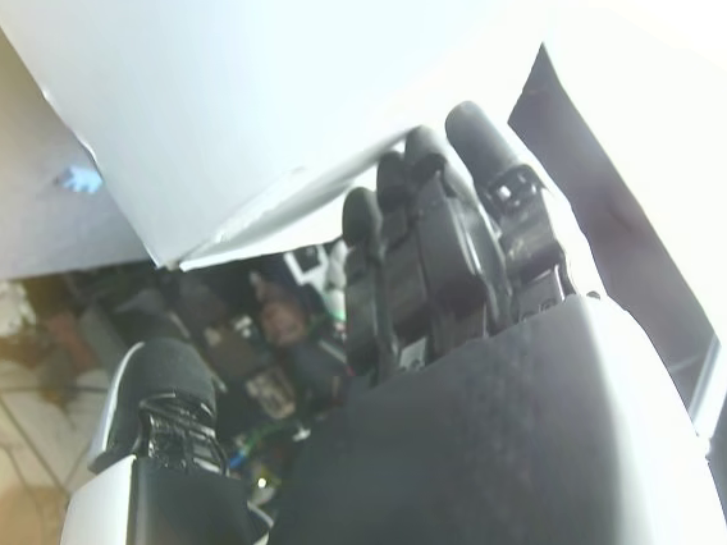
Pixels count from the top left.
Input: depth from camera for the spot at pixel (663, 166)
Output: Approximately 38.3 centimeters.
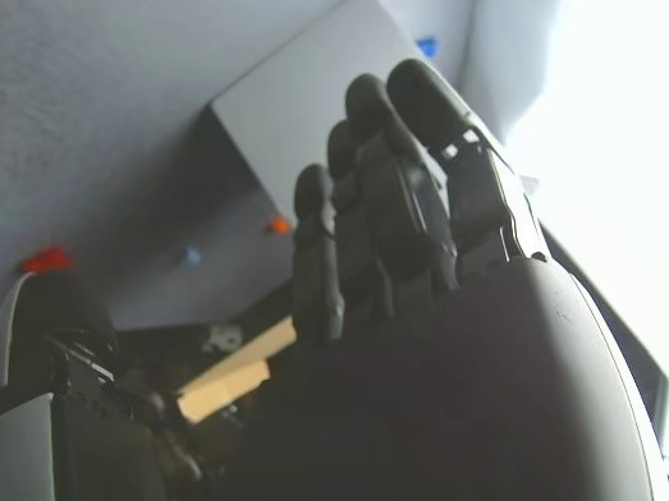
Input: depth from camera for the spot at pixel (129, 210)
Output: Approximately 37.9 centimeters.
